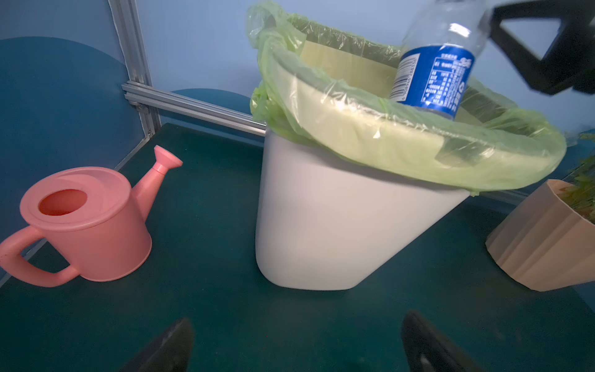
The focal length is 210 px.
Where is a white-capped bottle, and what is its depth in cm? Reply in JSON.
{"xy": [447, 35], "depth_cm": 15.7}
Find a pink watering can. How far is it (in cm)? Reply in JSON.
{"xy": [83, 208], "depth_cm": 22.9}
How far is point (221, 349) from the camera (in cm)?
27.3
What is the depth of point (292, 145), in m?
0.161
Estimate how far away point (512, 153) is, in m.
0.132
